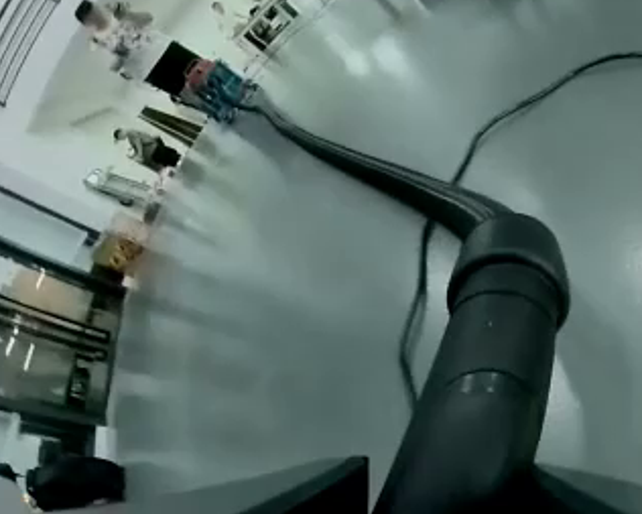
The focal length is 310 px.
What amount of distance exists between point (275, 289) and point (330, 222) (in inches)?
6.26

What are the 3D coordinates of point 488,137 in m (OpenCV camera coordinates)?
(0.201, -0.163, 0.349)

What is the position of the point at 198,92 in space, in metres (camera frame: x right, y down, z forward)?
(-0.912, -1.152, 2.196)

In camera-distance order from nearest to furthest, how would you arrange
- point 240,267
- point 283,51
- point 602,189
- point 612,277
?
point 612,277
point 602,189
point 240,267
point 283,51

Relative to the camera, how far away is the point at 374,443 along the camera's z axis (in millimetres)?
276

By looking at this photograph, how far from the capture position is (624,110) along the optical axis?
21.8cm

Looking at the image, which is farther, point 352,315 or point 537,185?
point 352,315

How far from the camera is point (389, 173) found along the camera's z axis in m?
0.43

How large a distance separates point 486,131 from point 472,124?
1.19 inches

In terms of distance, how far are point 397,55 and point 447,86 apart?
0.30m

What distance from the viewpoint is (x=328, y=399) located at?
14.05 inches

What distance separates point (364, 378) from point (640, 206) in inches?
13.06

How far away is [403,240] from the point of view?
37.7 cm

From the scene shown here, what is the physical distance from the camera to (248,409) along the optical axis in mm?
492

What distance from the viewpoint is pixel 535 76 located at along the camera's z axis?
33.6 centimetres

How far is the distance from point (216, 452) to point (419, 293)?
50.1 cm

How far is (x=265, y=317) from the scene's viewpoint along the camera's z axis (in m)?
0.57

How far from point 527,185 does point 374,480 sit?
1.140 ft

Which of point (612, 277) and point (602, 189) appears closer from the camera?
point (612, 277)

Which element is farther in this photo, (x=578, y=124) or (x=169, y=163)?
(x=169, y=163)

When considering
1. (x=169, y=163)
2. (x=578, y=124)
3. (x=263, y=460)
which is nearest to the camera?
(x=578, y=124)

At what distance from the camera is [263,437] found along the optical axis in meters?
0.43

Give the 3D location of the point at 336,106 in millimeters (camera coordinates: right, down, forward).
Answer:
(23, -387, 796)
